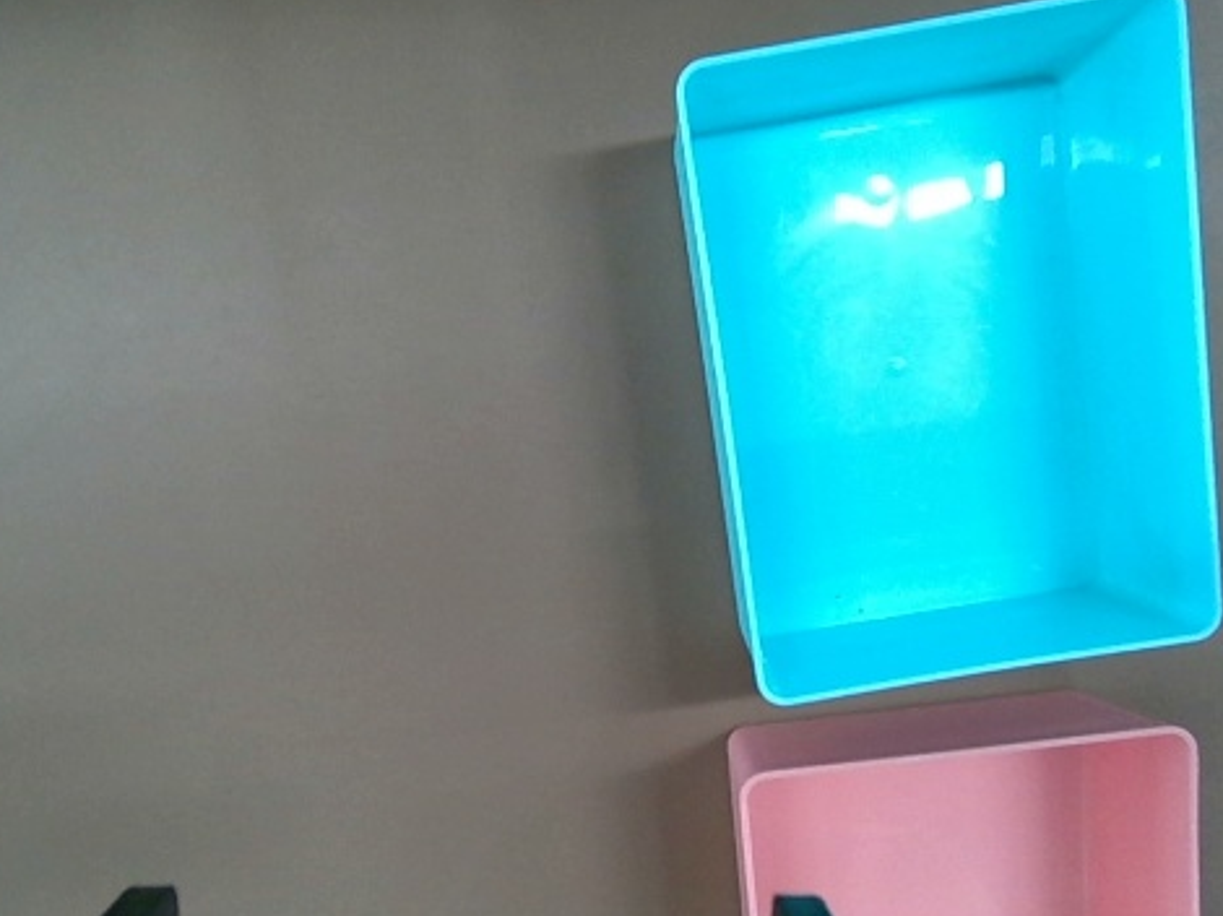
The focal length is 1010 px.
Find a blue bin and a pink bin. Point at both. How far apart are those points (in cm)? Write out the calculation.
Blue bin: pixel (940, 214), depth ≈ 57.3 cm
Pink bin: pixel (997, 847), depth ≈ 62.9 cm
Gap in the image plane ≈ 38.3 cm
Depth gap = 62.9 - 57.3 = 5.6 cm
Straight-line distance = √(gap in the image plane² + depth gap²) = √(38.3² + 5.6²) = 38.7 cm
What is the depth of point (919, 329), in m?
0.583
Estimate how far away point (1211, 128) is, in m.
0.562
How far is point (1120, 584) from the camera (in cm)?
57.6
